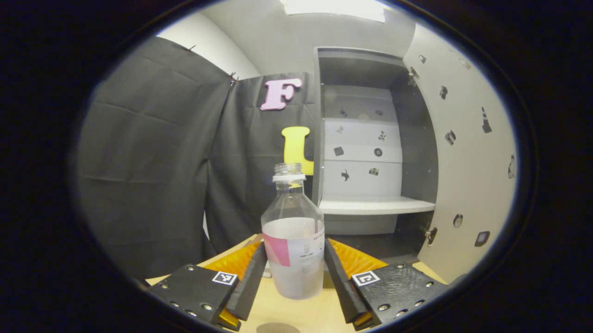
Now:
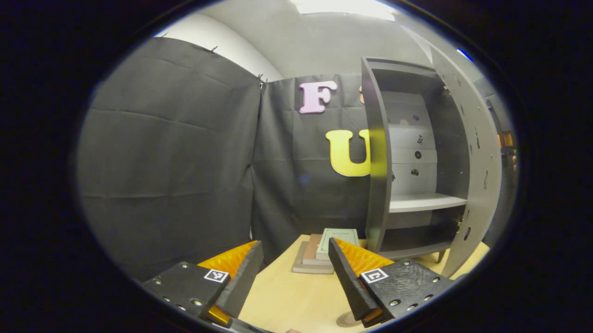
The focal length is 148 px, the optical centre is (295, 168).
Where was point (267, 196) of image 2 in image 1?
[221, 192]
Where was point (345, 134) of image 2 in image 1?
[302, 130]
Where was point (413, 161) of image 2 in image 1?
[372, 159]
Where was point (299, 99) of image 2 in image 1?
[262, 96]
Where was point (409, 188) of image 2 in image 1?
[367, 189]
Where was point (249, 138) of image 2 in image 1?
[209, 134]
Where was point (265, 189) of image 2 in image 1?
[219, 185]
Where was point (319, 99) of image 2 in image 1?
[282, 96]
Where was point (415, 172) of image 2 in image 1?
[374, 171]
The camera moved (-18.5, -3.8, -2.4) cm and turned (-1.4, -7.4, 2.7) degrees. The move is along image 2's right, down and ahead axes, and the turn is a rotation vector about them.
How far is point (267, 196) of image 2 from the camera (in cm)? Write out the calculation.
Same point in image 1: (221, 192)
Lens distortion: too large to triangulate
Depth by eye ≈ 102.8 cm
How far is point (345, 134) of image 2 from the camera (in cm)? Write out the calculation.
Same point in image 1: (302, 130)
Lens distortion: too large to triangulate
Depth by eye ≈ 90.2 cm
